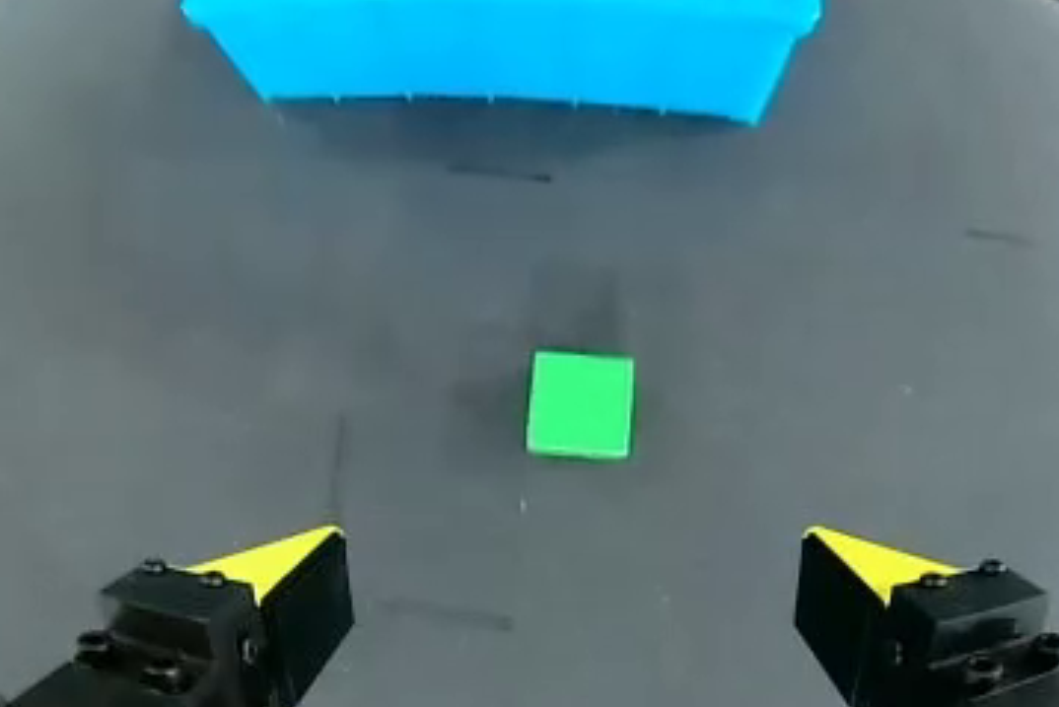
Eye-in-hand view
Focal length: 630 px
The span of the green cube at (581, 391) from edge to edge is 2.9 centimeters.
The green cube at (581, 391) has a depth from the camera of 17.8 centimeters.
